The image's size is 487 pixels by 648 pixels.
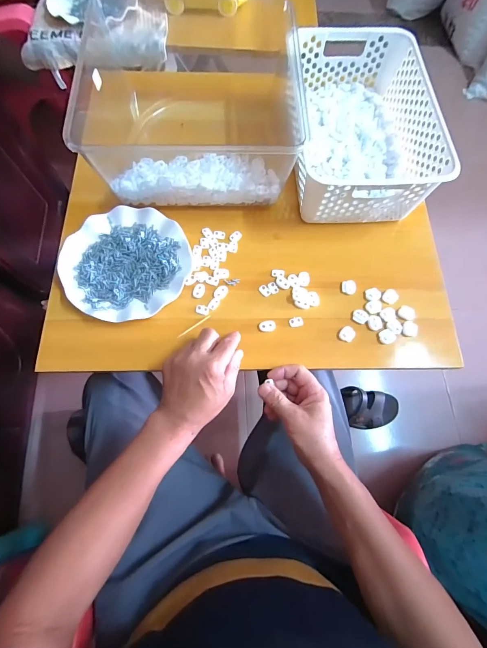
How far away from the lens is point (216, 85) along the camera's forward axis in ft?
1.92

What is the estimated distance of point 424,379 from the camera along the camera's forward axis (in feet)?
3.33

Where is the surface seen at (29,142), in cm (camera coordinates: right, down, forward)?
(-54.6, -46.4, 80.2)

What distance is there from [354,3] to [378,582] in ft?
7.26

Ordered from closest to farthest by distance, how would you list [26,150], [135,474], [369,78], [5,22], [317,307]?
[135,474] < [317,307] < [369,78] < [5,22] < [26,150]

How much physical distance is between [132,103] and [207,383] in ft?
1.81

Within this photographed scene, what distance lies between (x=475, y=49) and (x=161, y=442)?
6.240 ft

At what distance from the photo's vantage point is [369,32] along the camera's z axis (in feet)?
1.65

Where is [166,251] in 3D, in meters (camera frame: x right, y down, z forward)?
(-0.115, -0.109, 0.469)

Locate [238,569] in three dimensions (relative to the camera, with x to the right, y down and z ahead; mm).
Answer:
(-5, 279, 364)

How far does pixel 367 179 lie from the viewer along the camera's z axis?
49.8cm

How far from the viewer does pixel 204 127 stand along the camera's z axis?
582 millimetres

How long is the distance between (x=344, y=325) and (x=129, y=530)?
36.9 cm

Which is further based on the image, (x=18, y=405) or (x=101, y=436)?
(x=18, y=405)

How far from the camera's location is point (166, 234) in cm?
48.4

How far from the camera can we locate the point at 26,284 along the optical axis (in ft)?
2.68

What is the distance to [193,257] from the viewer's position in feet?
1.61

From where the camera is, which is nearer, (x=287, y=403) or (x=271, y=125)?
(x=287, y=403)

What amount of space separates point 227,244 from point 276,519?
41.4 centimetres

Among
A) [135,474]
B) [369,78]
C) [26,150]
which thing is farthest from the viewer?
[26,150]

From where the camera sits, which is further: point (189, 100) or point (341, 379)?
point (341, 379)

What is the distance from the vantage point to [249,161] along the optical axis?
0.54 metres

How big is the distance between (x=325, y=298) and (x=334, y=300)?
0.046 ft
